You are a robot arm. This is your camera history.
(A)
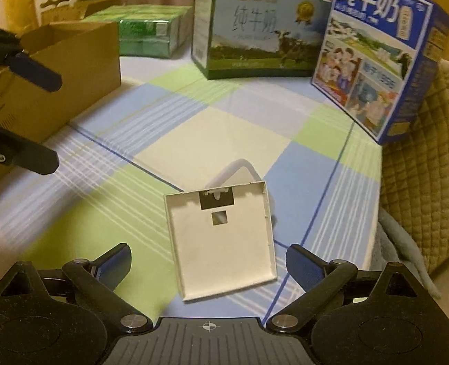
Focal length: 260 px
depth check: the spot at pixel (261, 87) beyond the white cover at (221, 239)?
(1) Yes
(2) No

(1) Yes

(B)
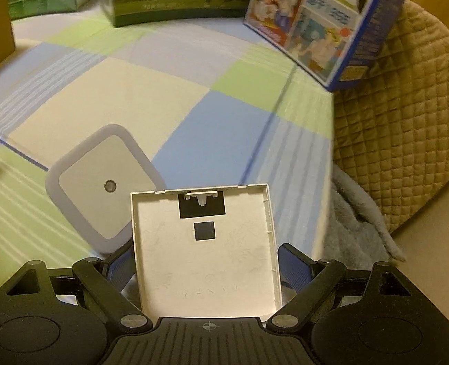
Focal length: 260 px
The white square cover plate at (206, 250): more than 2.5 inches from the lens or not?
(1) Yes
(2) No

(1) Yes

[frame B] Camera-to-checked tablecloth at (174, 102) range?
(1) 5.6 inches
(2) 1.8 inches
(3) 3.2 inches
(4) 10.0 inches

(4) 10.0 inches

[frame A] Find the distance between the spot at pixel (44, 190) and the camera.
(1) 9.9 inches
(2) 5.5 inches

(1) 9.9 inches

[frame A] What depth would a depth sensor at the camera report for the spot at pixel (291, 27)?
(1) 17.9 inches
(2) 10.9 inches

(1) 17.9 inches

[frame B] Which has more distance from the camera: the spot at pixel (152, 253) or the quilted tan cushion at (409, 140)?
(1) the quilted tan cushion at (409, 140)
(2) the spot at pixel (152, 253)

(1) the quilted tan cushion at (409, 140)

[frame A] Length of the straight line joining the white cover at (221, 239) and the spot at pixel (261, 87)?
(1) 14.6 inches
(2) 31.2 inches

(1) 14.6 inches

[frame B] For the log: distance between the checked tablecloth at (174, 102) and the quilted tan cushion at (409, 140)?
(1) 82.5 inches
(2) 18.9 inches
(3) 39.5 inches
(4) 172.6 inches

(2) 18.9 inches

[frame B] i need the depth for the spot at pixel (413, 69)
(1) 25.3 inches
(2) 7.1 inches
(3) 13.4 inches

(3) 13.4 inches

